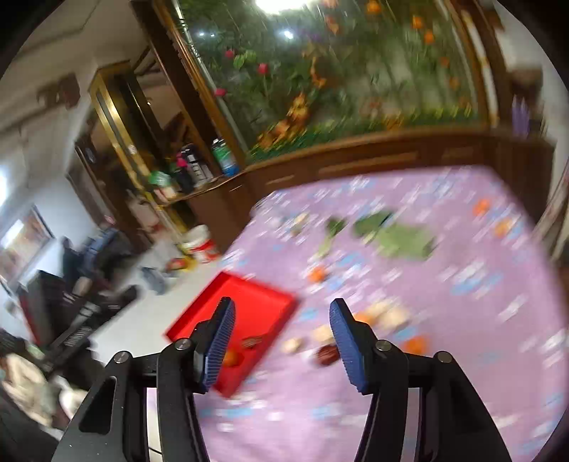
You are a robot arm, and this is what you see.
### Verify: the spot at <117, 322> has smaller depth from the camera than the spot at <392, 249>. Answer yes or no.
no

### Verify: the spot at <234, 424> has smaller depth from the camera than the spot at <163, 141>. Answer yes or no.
yes

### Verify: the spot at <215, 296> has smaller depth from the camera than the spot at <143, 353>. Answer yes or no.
yes

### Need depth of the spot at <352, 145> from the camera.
By my estimate, the spot at <352, 145> is 119.3 cm from the camera.

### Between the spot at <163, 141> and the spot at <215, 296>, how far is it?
The distance from the spot at <215, 296> to the spot at <163, 141> is 216.4 cm.

